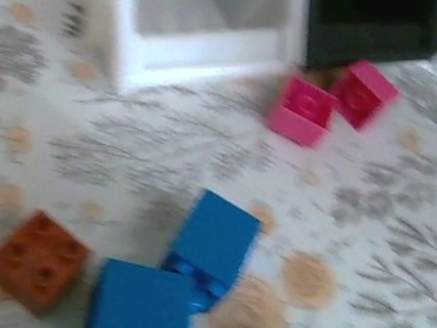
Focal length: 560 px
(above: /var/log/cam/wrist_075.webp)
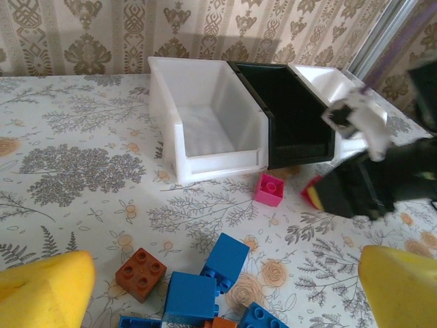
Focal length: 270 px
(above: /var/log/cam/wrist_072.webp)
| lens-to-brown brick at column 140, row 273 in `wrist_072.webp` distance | 228 mm |
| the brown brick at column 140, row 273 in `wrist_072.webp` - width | 33 mm |
